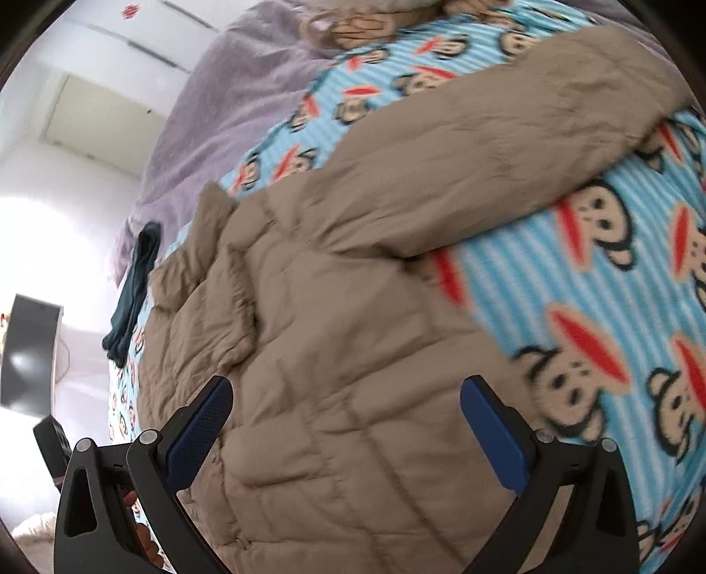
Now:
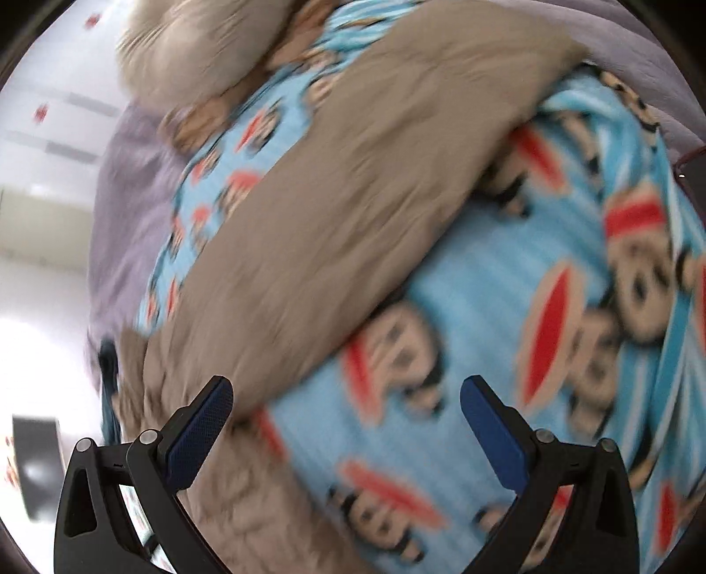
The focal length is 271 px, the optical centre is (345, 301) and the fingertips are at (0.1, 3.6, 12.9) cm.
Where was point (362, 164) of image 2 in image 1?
[572, 94]
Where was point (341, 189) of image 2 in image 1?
[558, 101]
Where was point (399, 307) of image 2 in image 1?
[599, 188]
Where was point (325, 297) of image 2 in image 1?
[561, 153]
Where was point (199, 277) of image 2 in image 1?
[377, 126]
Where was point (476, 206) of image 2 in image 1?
[634, 154]
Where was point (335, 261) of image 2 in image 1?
[564, 137]
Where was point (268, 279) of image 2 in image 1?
[504, 129]
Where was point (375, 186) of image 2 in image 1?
[583, 110]
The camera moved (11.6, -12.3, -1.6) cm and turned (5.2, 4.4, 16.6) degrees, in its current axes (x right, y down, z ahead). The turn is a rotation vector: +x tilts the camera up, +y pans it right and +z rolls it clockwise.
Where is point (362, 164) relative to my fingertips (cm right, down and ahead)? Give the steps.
Same point in image 1: (572, 94)
Lens distortion: too large to triangulate
Depth by eye ≈ 15.9 cm
Right of the camera ≈ 1.1 cm
Down from the camera ≈ -8.8 cm
Offset = (right, down, depth) - fingertips = (1.1, -8.8, 15.9) - (0.1, 3.6, 12.9) = (1.0, -12.4, 3.0) cm
Between the fingers? no
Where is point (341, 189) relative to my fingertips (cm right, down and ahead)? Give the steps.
Same point in image 1: (558, 101)
Lens distortion: too large to triangulate
Depth by eye ≈ 16.5 cm
Right of the camera ≈ -0.3 cm
Down from the camera ≈ -7.2 cm
Offset = (right, down, depth) - fingertips = (-0.3, -7.2, 16.5) - (0.1, 3.6, 12.9) = (-0.4, -10.8, 3.6) cm
Between the fingers? no
